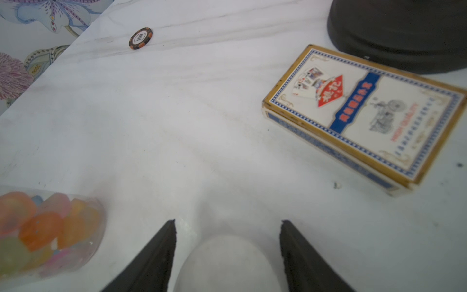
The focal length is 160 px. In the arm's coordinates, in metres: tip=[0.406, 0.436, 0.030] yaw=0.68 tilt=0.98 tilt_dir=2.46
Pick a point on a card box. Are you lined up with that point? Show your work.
Card box: pixel (366, 119)
Going straight down, the gripper lands at: (234, 233)
Gap right in the image: about 0.083 m
Gap up in the image: about 0.055 m
Image right, in the arm's axes = (cos(yaw), sin(yaw)) = (cos(0.68), sin(0.68)) = (0.778, 0.629)
Image up, in the arm's axes = (-sin(yaw), cos(yaw)) = (-0.629, 0.778)
Move = gap right * image right + gap up * image up = 0.083 * (0.778, 0.629) + 0.055 * (-0.629, 0.778) = (0.030, 0.095) m
New position = tip + move = (0.406, 0.436) + (0.030, 0.095) = (0.436, 0.531) m
Length of the move = sqrt(0.030^2 + 0.095^2) = 0.100 m
Lined up (within 0.02 m)? 0.100 >= 0.02, so no
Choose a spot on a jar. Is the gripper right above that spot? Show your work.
Jar: pixel (50, 227)
Going straight down, the gripper lands at: (234, 233)
Gap right in the image: about -0.118 m
Gap up in the image: about 0.002 m
Image right, in the arm's axes = (cos(yaw), sin(yaw)) = (cos(0.68), sin(0.68)) = (0.778, 0.629)
Image up, in the arm's axes = (-sin(yaw), cos(yaw)) = (-0.629, 0.778)
Move = gap right * image right + gap up * image up = -0.118 * (0.778, 0.629) + 0.002 * (-0.629, 0.778) = (-0.093, -0.073) m
New position = tip + move = (0.406, 0.436) + (-0.093, -0.073) = (0.313, 0.363) m
Length of the move = sqrt((-0.093)^2 + (-0.073)^2) = 0.118 m
Lined up (within 0.02 m)? 0.118 >= 0.02, so no
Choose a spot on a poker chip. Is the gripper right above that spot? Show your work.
Poker chip: pixel (140, 38)
Going straight down, the gripper lands at: (234, 233)
Gap right in the image: about -0.143 m
Gap up in the image: about 0.242 m
Image right, in the arm's axes = (cos(yaw), sin(yaw)) = (cos(0.68), sin(0.68)) = (0.778, 0.629)
Image up, in the arm's axes = (-sin(yaw), cos(yaw)) = (-0.629, 0.778)
Move = gap right * image right + gap up * image up = -0.143 * (0.778, 0.629) + 0.242 * (-0.629, 0.778) = (-0.263, 0.098) m
New position = tip + move = (0.406, 0.436) + (-0.263, 0.098) = (0.143, 0.534) m
Length of the move = sqrt((-0.263)^2 + 0.098^2) = 0.281 m
Lined up (within 0.02 m)? 0.281 >= 0.02, so no
